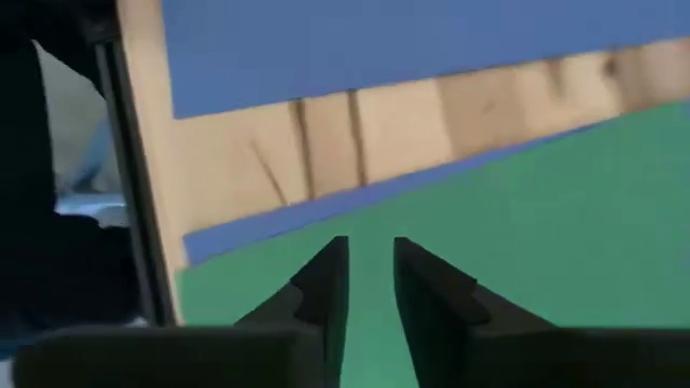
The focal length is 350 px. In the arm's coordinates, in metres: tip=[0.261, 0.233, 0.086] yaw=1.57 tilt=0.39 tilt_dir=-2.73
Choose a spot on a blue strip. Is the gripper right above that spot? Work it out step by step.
Blue strip: at (279, 219)
Spot straight below the gripper: (388, 225)
Gap right in the image ≈ -0.064 m
Gap up in the image ≈ 0.002 m
Image right, in the arm's axes = (cos(yaw), sin(yaw)) = (cos(1.57), sin(1.57)) = (0.001, 1.000)
Image up, in the arm's axes = (-sin(yaw), cos(yaw)) = (-1.000, 0.001)
Move = gap right * image right + gap up * image up = -0.064 * (0.001, 1.000) + 0.002 * (-1.000, 0.001) = (-0.002, -0.064) m
Goal = tip + move = (0.261, 0.233) + (-0.002, -0.064) = (0.259, 0.169) m
Length of the move = sqrt((-0.002)^2 + (-0.064)^2) = 0.064 m
Lined up (within 0.02 m)? 0.064 >= 0.02, so no
